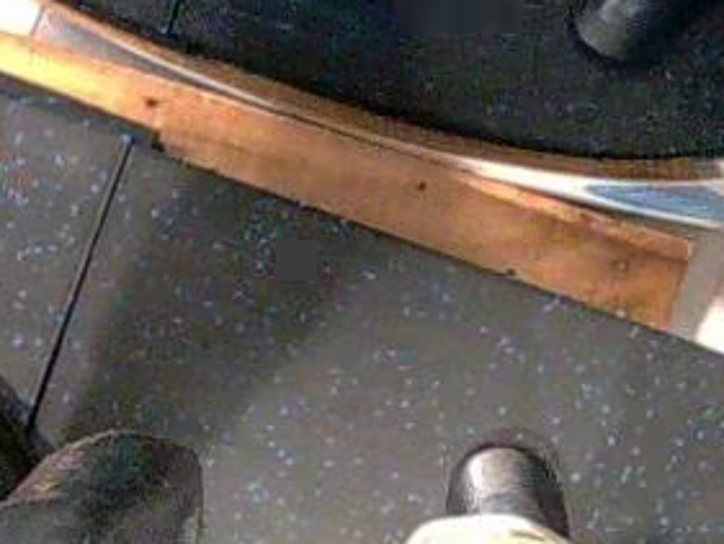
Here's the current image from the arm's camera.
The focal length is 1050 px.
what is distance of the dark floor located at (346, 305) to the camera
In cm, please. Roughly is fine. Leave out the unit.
62
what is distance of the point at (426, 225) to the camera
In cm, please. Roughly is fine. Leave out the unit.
68
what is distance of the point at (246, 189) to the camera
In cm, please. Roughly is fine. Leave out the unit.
64
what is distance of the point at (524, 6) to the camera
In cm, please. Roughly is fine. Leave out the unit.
56
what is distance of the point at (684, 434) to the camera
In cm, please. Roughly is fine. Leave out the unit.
59
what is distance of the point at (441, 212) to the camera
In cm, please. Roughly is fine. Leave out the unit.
68
